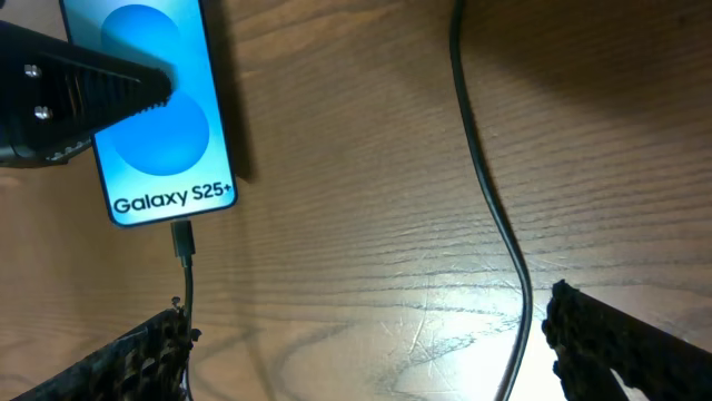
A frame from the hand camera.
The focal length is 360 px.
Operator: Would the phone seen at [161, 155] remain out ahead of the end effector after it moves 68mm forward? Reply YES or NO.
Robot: YES
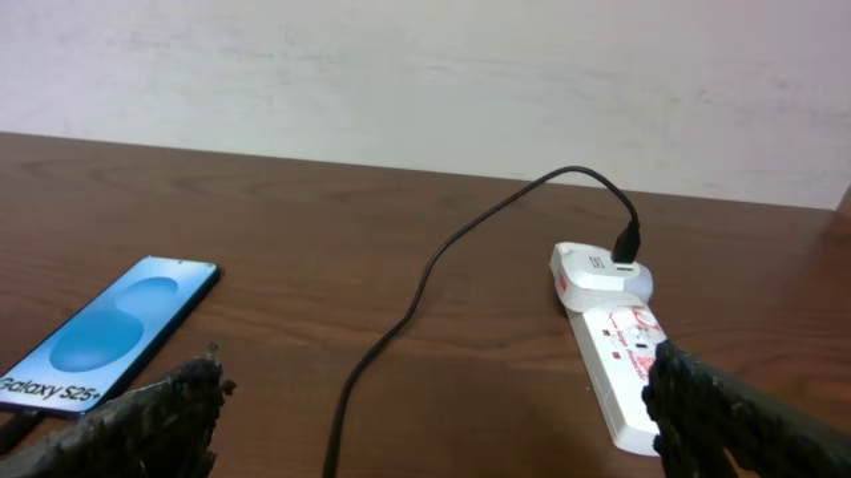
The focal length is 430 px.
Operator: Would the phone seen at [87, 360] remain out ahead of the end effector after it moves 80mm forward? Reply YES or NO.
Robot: YES
